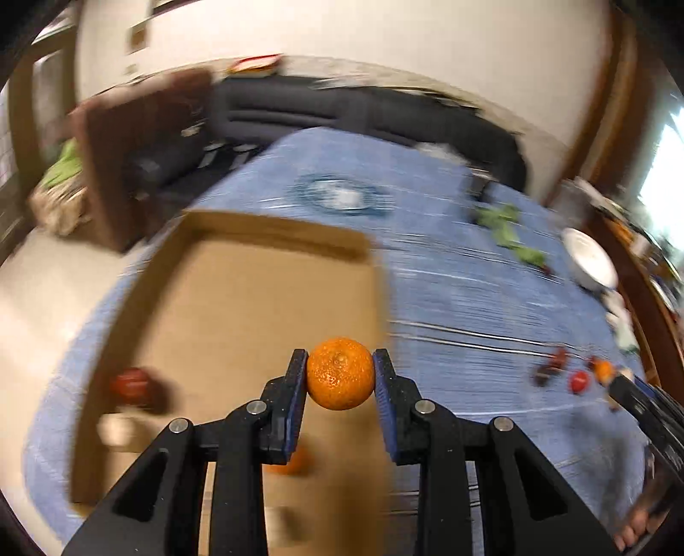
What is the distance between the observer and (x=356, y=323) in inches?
9.09

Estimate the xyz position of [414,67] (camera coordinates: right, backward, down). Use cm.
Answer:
(40.2, -101.3, -119.4)

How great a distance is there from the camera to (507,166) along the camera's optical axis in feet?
3.430

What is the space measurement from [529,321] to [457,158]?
0.876 metres

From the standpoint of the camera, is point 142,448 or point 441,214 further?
point 441,214

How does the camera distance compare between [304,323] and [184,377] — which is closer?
[184,377]

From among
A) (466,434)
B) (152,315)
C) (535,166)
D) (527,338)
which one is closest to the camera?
(466,434)

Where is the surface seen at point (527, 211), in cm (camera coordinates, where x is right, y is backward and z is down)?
(45.8, -50.6, -18.6)

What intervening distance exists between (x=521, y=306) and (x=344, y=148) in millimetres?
460

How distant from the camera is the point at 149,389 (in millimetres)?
134

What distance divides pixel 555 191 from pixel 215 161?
1.843 m

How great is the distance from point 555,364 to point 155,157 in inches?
59.81

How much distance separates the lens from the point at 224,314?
0.686ft

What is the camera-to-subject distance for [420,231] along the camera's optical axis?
0.353 m

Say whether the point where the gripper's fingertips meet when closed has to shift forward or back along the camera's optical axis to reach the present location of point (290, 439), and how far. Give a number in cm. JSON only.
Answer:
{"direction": "back", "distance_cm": 6.1}

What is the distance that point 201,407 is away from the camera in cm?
15.5

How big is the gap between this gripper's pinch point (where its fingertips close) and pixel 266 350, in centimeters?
8.9

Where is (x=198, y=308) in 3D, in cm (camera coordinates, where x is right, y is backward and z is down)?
(-12.5, -20.7, 1.8)

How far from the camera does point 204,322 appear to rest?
0.199 meters

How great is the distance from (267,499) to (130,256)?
5.224ft

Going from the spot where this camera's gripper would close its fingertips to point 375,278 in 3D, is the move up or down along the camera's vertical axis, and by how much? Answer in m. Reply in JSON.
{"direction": "up", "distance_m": 0.043}

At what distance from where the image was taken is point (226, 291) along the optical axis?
225 millimetres

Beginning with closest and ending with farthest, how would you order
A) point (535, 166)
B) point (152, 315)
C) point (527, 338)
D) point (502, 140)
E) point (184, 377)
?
point (184, 377)
point (152, 315)
point (527, 338)
point (502, 140)
point (535, 166)

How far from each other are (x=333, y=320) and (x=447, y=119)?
4.180 feet

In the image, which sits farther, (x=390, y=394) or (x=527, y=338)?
(x=527, y=338)

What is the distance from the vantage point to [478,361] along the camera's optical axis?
227 mm

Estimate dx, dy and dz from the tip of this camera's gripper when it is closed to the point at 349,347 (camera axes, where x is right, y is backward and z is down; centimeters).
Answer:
(0.4, 1.7, -0.9)
